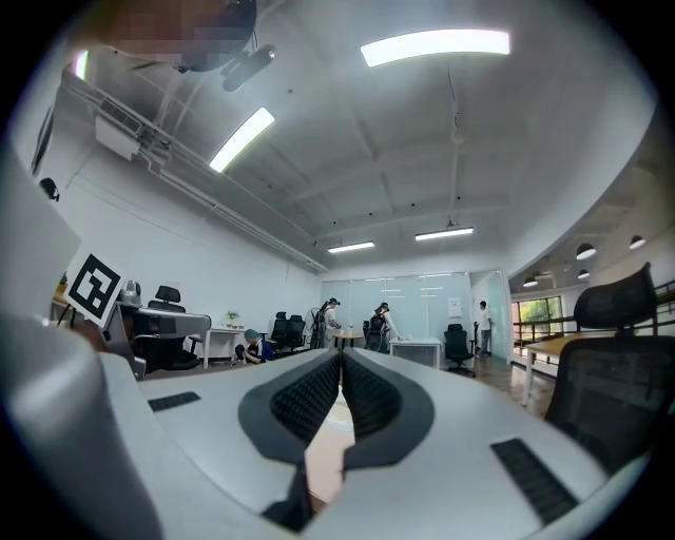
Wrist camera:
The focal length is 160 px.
From the camera, how far is pixel column 469, row 336? (in feet) Tell me briefly.
=> 9.4 feet, roughly.
In three-dimensional space, how far apart are pixel column 385, row 166 and pixel column 375, row 176? (in feet) Tell me briefly.
=> Roughly 1.3 feet in a straight line.
I'd like the distance from the camera to pixel column 249, row 222. (in feet) Tell me briefly.
=> Looks like 9.0 feet.
Estimate the distance between the camera and pixel column 365, row 250. (in feet) Tell me briefly.
=> I'd estimate 16.3 feet.
Am I right that pixel column 385, row 166 is closer to the camera than pixel column 375, row 176, or not? Reply YES or NO.
=> YES
